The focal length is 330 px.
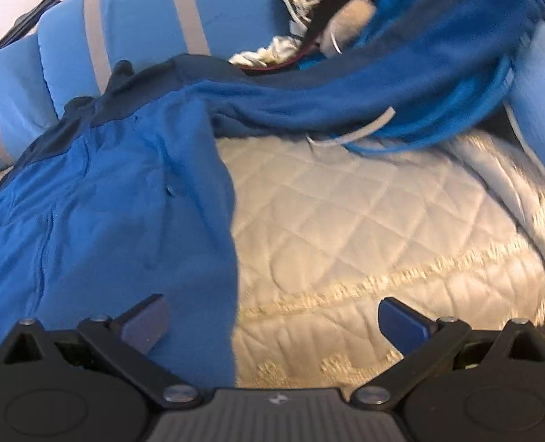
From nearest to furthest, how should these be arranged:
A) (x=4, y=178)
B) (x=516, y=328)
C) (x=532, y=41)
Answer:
(x=516, y=328) < (x=532, y=41) < (x=4, y=178)

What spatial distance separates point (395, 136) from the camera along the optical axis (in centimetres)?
32.0

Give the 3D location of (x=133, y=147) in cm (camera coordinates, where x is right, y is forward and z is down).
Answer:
(-19.7, 43.2, -10.4)

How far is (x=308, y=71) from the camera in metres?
0.480

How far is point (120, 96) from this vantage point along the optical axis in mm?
548

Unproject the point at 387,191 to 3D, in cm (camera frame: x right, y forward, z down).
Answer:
(10.7, 29.5, -2.8)

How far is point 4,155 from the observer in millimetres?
681

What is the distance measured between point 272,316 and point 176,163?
193 millimetres

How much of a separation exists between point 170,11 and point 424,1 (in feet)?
1.665

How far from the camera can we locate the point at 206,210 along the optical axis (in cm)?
29.1

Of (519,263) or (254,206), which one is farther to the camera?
(254,206)

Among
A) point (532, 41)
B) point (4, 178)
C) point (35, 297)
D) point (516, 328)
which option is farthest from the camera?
point (4, 178)

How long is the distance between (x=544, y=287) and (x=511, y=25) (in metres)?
0.239

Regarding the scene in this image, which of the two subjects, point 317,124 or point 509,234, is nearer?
point 509,234

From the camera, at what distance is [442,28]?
0.266m

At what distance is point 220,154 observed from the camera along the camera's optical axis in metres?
0.402

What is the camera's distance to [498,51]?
220 mm

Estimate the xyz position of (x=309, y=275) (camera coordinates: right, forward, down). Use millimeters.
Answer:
(30, 261, 44)

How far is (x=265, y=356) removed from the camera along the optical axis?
10.05 inches

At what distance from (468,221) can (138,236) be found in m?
0.287

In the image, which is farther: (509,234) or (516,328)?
(509,234)

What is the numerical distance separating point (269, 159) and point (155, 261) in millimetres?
185

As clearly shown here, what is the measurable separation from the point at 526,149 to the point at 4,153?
3.564 ft
